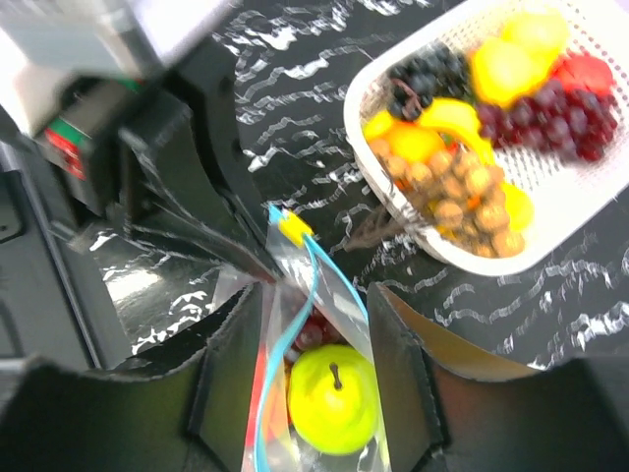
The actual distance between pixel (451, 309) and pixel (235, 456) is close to 35.4 cm.
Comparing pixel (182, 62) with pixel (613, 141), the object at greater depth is pixel (613, 141).
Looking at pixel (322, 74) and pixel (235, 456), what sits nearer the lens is pixel (235, 456).
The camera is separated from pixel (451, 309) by 41.5 cm.
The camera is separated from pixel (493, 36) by 47.3 cm.
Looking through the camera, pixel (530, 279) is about 43.2 cm away.
